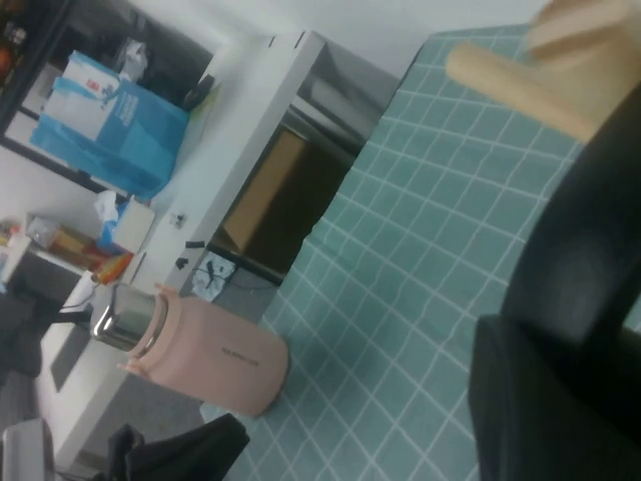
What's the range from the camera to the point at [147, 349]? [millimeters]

637 mm

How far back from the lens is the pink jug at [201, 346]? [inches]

25.6 in

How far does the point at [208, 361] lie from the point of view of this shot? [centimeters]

65.5 cm

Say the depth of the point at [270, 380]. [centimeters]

70.4 cm

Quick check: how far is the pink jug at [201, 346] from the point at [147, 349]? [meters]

0.056 m

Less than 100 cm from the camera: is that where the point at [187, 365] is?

Yes

